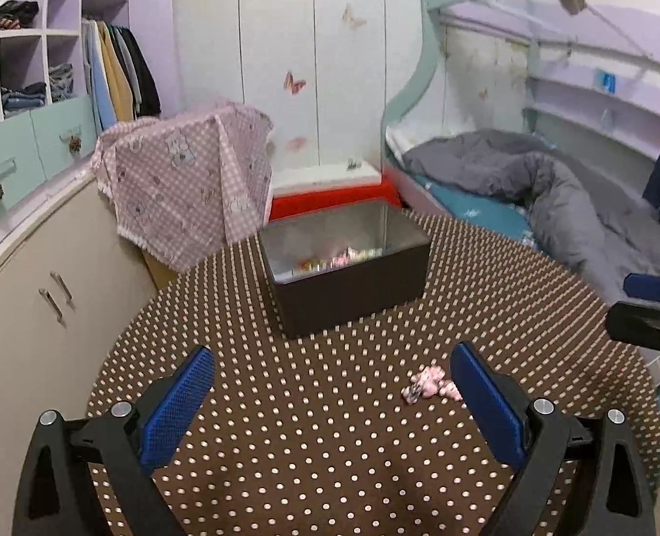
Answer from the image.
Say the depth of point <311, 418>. 19.6 cm.
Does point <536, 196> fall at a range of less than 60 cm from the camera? Nope.
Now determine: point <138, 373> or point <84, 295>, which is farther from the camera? Point <84, 295>.
